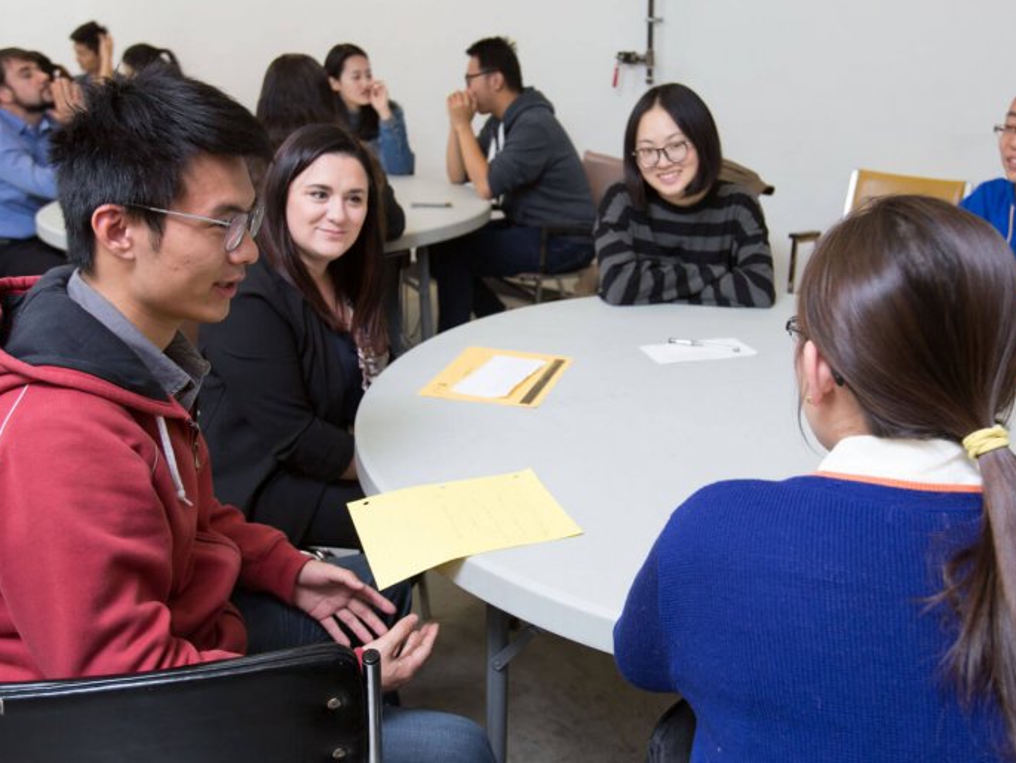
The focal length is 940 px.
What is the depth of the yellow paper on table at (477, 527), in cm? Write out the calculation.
Opposite edges: (361, 546), (552, 495)
True span ~ 25.4 cm
Apparent span = sqrt((552 - 361)**2 + (546 - 495)**2) = 198 px
Depth = focal length * true span / apparent span = 940 * 25.4 / 198 = 120.6 cm
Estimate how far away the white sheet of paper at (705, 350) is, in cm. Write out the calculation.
Opposite edges: (644, 353), (748, 345)
True span ~ 20.9 cm
Apparent span = sqrt((748 - 644)**2 + (353 - 345)**2) = 104 px
Depth = focal length * true span / apparent span = 940 * 20.9 / 104 = 188.9 cm
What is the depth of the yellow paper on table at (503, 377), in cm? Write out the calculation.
Opposite edges: (421, 393), (568, 360)
True span ~ 27.7 cm
Apparent span = sqrt((568 - 421)**2 + (393 - 360)**2) = 151 px
Depth = focal length * true span / apparent span = 940 * 27.7 / 151 = 172.4 cm
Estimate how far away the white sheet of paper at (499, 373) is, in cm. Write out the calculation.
Opposite edges: (452, 391), (546, 361)
True span ~ 18.2 cm
Apparent span = sqrt((546 - 452)**2 + (391 - 361)**2) = 99 px
Depth = focal length * true span / apparent span = 940 * 18.2 / 99 = 172.8 cm
